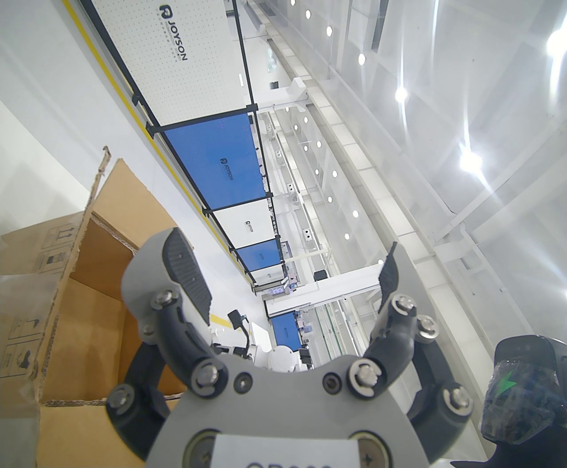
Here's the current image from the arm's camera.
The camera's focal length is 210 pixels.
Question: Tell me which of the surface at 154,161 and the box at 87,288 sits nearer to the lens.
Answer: box at 87,288

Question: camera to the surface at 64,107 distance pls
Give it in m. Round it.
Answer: 1.2

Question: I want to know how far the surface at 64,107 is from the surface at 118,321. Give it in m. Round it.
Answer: 1.5

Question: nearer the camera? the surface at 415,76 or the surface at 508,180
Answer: surface at 508,180

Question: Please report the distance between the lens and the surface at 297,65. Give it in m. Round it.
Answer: 7.9

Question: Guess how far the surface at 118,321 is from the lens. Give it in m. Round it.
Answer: 0.5

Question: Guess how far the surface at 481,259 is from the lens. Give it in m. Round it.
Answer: 4.1

